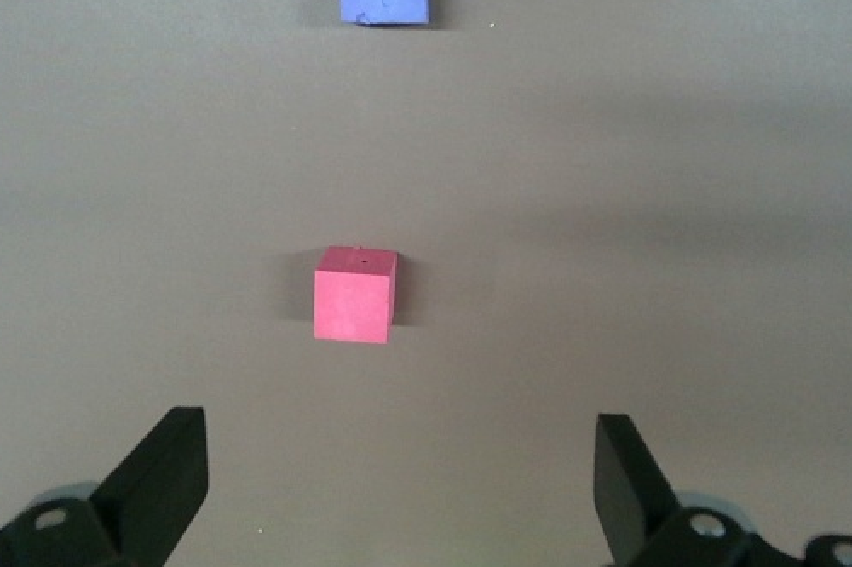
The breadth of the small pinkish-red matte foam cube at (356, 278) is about 6.2 centimetres.
